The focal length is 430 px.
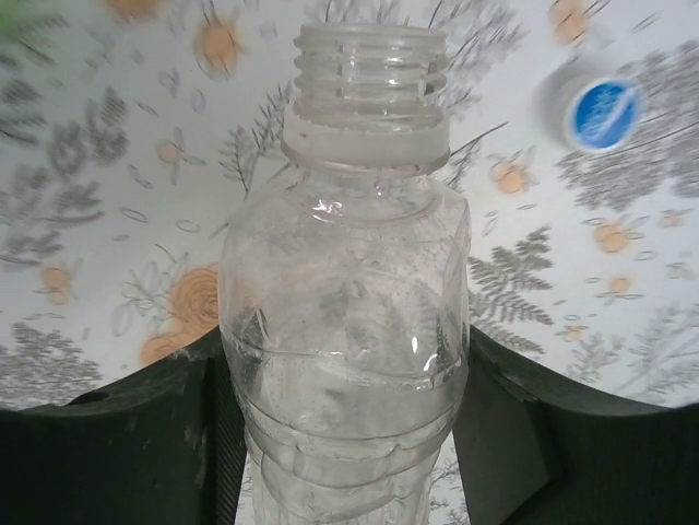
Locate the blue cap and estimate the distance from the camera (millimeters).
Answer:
[603,109], 161 millimeters

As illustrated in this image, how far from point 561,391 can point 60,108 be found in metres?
0.206

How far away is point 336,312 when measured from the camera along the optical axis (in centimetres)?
9.5

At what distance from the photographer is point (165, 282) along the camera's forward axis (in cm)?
20.9

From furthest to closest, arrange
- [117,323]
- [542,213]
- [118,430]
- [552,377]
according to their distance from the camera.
[117,323] > [542,213] > [552,377] > [118,430]

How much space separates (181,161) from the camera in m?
0.185

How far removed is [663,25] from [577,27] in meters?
0.033

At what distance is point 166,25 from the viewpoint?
0.163 metres

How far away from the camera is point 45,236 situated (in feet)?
0.654

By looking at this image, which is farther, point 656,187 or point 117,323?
point 117,323

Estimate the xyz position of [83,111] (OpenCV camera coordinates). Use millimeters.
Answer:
(-109, -63, 176)

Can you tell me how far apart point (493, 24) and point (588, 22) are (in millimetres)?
36

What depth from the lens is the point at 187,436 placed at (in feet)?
0.269

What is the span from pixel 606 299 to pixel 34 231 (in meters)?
0.278

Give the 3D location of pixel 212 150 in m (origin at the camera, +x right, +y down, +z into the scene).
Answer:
(-0.057, -0.048, 0.183)

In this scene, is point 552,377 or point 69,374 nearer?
point 552,377

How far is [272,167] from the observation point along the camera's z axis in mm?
186

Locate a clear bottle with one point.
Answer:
[347,275]

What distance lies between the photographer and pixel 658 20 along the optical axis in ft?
0.530
